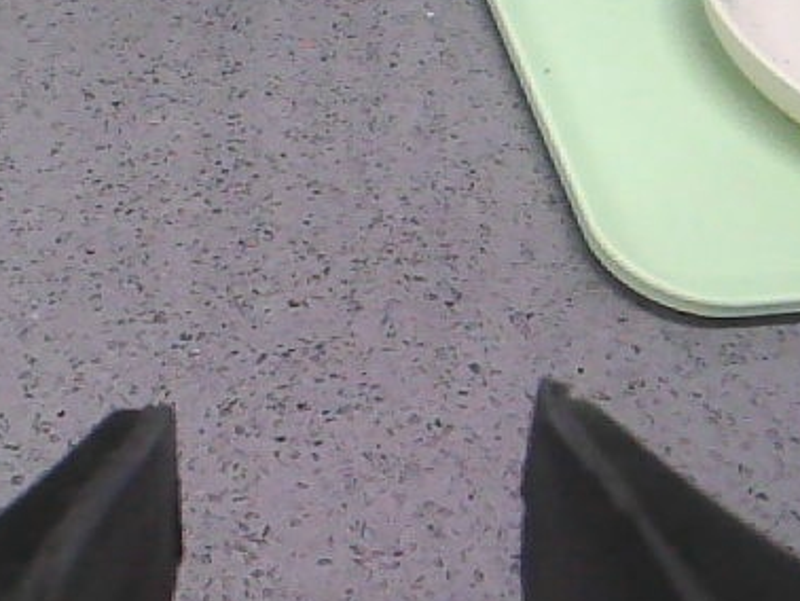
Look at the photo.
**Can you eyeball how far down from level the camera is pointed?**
Approx. 51°.

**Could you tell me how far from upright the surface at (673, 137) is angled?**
Approx. 89°.

